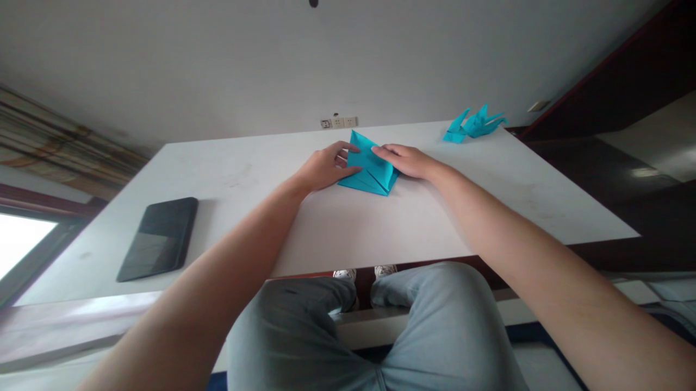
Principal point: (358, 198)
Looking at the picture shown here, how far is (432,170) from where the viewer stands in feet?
0.950

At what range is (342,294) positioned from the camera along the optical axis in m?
0.642

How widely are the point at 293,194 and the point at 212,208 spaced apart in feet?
0.591

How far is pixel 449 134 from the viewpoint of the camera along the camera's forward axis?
1.319 feet

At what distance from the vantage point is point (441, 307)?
1.181 feet

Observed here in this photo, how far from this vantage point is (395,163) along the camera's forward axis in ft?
1.019

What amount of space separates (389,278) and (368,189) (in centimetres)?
57.1

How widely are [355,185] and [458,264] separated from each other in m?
0.361

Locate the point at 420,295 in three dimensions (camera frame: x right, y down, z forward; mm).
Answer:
(156, 323, 422)

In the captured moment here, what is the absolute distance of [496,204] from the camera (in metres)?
0.233

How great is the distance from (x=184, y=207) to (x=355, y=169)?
317mm

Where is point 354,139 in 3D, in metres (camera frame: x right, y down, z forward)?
(-0.009, -0.156, 0.340)

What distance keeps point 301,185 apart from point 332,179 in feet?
0.214

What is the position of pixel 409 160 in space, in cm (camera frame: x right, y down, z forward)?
(9.2, -9.1, 30.4)

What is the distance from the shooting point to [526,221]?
0.707ft

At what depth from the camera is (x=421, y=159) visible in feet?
0.997

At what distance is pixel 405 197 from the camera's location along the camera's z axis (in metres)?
0.308
